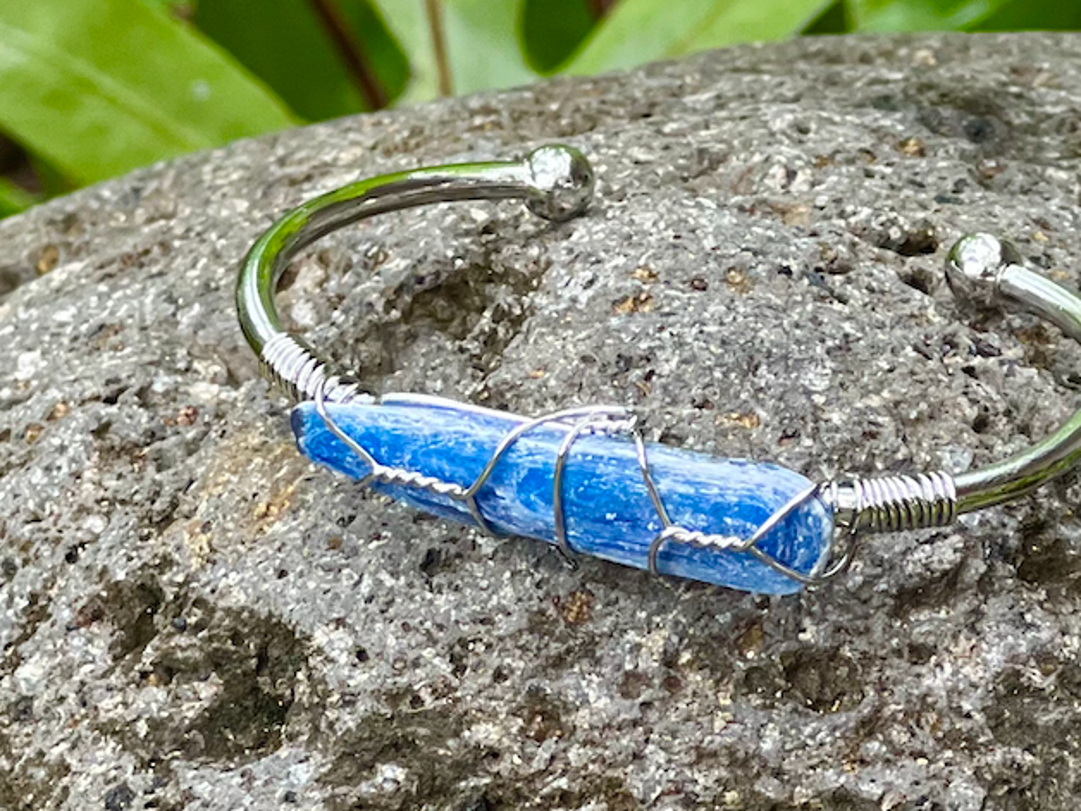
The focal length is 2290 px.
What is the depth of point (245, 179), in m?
0.211
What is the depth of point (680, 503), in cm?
17.0
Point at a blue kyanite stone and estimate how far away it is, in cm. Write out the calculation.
Position in the image: (587, 486)
Edges: (293, 419), (830, 543)
Size in pixels = sqrt((830 - 293)^2 + (543 - 419)^2) = 551 px
Real size ≈ 4.1 cm
Distance = focal length * real size / size in pixels = 2290 * 4.1 / 551 = 17.0 cm
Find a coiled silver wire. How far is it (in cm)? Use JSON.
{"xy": [895, 501], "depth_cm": 16.8}
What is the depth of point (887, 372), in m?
0.181
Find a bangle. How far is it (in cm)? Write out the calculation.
Position in the image: (608, 443)
Edges: (257, 353), (1062, 470)
Size in pixels = sqrt((1062 - 257)^2 + (470 - 353)^2) = 813 px
Real size ≈ 6.2 cm
Distance = focal length * real size / size in pixels = 2290 * 6.2 / 813 = 17.5 cm
